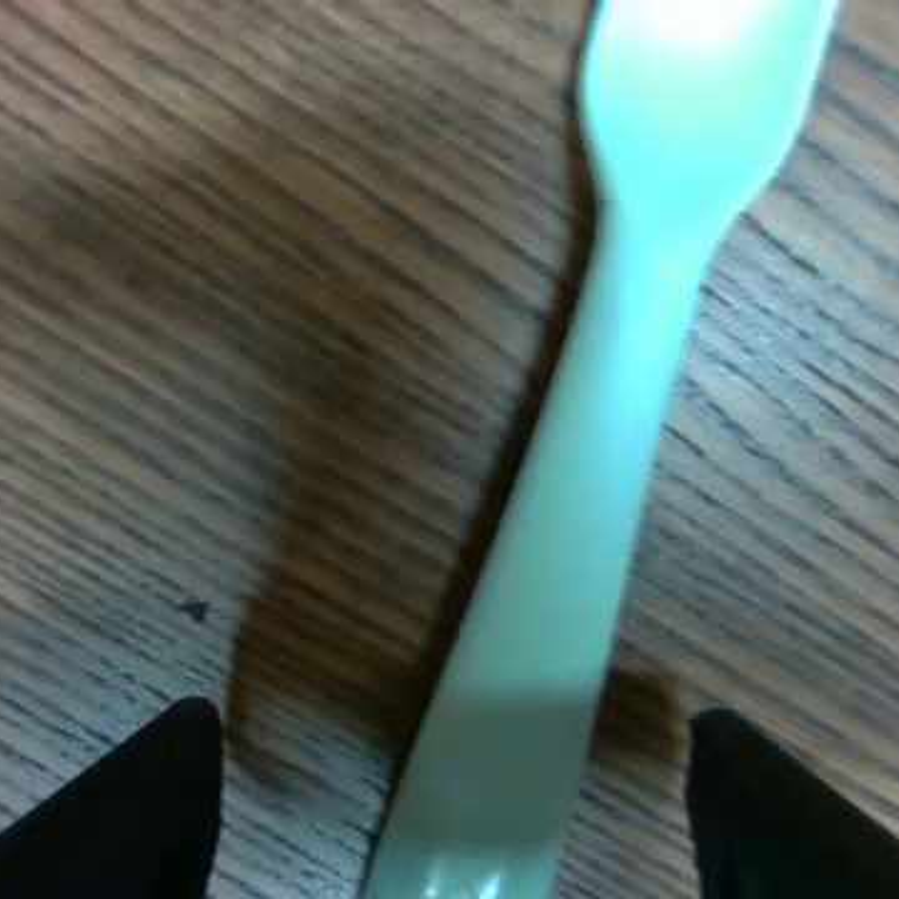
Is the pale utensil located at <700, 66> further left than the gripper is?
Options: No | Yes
No
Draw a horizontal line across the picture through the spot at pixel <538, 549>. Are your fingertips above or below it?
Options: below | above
below
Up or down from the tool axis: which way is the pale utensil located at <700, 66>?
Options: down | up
up
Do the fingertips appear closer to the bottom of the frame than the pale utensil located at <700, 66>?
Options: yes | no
yes
